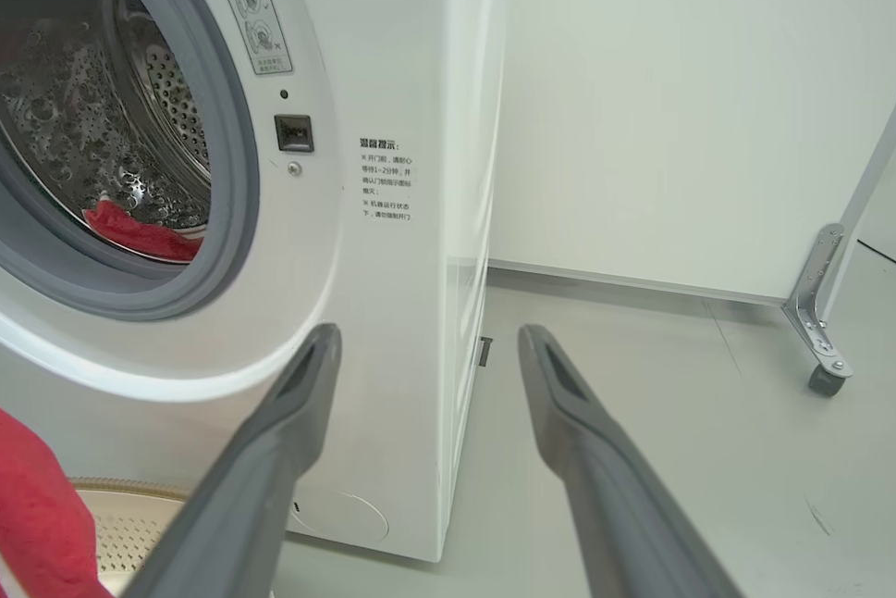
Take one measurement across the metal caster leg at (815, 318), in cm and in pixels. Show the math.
Physical size ≈ 23.1 cm
Opposite edges: (812, 249), (820, 393)
Size in pixels = √((820 − 812)² + (393 − 249)²) = 144 px
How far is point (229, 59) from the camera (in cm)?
24.4
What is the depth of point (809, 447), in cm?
61.2
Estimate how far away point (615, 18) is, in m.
0.618
